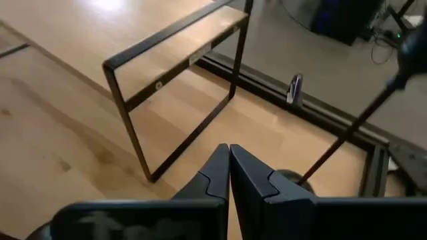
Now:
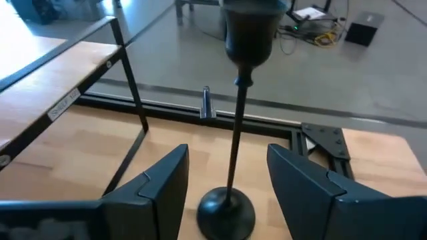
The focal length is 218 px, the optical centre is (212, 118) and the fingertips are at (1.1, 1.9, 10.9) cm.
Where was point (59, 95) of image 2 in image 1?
[198, 45]
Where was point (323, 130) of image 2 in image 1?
[414, 156]
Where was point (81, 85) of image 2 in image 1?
[213, 42]
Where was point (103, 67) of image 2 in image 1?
[231, 30]
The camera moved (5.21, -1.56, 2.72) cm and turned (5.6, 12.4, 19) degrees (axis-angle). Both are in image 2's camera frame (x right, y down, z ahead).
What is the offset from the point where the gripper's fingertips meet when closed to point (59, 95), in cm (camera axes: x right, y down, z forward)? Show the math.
Same point in image 1: (198, 45)
Lens distortion: small
Corrected for the turn = (198, 45) rotated by (-5.6, -12.4, -19) degrees = (131, 81)
Disparity in x = 131 − 59 = 72 px
Pixels from centre = 131 − 212 = -81 px
Depth = (focal length × move right − pixels from centre × move ahead) ÷ disparity = (218 × 5.21 − (-81) × 2.72) ÷ 72 = (1135.78 − (-220.32)) ÷ 72 = 1356.1 ÷ 72 = 18.8 cm
Right of the camera ≈ -13.4 cm
Down from the camera ≈ -2.0 cm
Offset = (right, down, depth) − fingertips = (-13.4, -2.0, 18.8) − (1.1, 1.9, 10.9) = (-14.5, -3.9, 7.9) cm
If I closed now, would that point be between the fingertips? no
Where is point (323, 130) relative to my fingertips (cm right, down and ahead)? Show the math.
Same point in image 1: (414, 156)
Lens distortion: small, but the parallax is too slight for a reliable depth
Depth by eye ≈ 32.5 cm
Right of the camera ≈ 16.7 cm
Down from the camera ≈ 1.8 cm
Offset = (right, down, depth) − fingertips = (16.7, 1.8, 32.5) − (1.1, 1.9, 10.9) = (15.6, -0.1, 21.6) cm
If I closed now, would that point be between the fingertips? no
